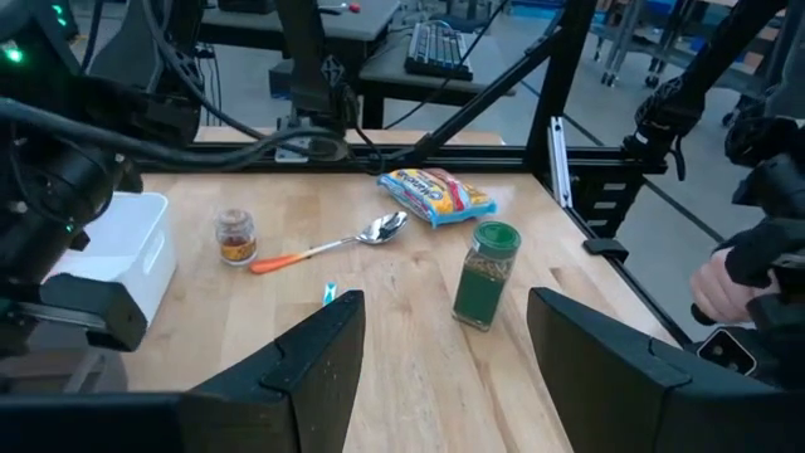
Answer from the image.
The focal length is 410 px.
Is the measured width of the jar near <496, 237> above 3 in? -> no
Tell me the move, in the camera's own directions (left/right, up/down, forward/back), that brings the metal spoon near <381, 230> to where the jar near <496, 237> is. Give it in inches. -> right by 4.5, down by 0.2, back by 5.5
